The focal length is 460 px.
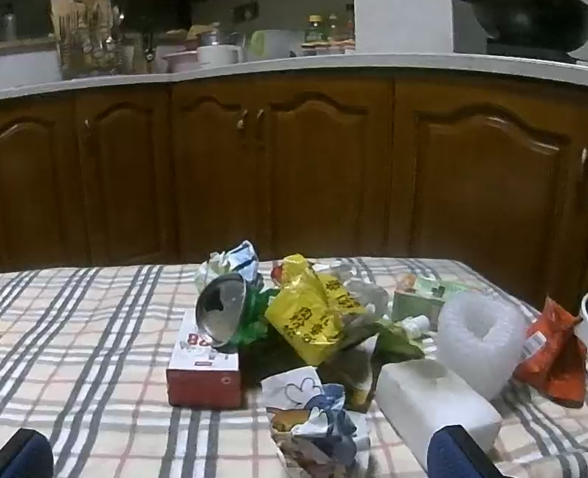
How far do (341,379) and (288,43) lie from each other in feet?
4.838

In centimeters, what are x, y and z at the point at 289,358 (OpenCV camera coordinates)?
(-0.2, 8.2, 30.9)

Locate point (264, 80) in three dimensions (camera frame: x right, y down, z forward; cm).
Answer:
(-7.0, -42.9, 117.1)

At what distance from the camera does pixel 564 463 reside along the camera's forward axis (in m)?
0.207

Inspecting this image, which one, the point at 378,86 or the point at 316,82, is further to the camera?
the point at 316,82

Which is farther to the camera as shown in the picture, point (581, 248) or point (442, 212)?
point (442, 212)

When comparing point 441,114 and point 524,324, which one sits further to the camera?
point 441,114

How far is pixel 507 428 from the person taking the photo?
25.6 centimetres

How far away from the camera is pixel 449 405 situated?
0.798ft

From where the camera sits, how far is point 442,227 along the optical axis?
0.901 m

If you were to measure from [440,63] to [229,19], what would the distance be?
4.959 feet

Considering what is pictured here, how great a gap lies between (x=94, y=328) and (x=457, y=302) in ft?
0.988

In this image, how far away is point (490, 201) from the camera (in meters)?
0.812

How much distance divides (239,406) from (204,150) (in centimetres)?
123.5

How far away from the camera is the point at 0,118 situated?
3.632ft

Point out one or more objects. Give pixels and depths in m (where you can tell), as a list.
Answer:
- white foam net ring (483, 344)
- white foam block (439, 399): 0.250 m

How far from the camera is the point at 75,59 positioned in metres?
1.545

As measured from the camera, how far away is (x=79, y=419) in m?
0.251
